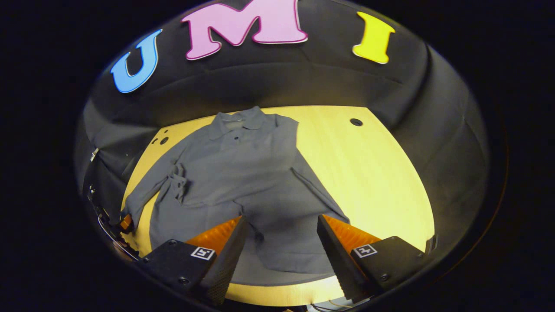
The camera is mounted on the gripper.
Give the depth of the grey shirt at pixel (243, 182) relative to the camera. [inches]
Depth: 12.6 in.
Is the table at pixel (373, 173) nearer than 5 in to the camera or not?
no
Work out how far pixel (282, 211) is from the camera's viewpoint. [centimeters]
It's 27.6 cm away.
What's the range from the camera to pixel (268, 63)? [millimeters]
That's 334 mm.
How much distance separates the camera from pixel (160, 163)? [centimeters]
38.1 cm, roughly.
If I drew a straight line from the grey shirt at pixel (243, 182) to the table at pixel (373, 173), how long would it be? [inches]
Around 13.6 in.
